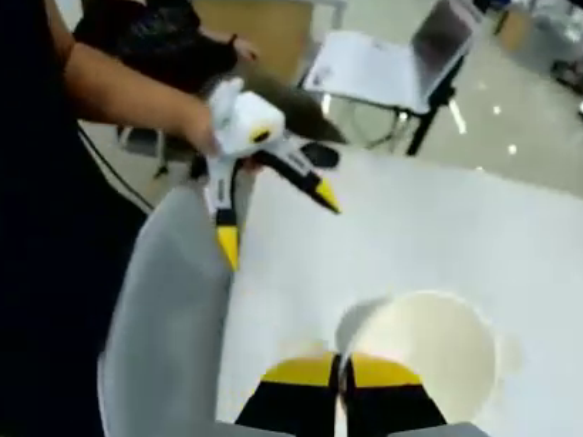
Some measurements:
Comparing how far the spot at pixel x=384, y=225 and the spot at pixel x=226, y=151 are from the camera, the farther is the spot at pixel x=384, y=225.
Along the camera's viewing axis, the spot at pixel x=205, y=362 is 44.0 centimeters out.
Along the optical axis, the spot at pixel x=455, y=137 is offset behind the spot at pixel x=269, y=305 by 169.6 centimeters.
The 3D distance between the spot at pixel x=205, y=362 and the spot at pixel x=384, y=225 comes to 41.9 centimeters.
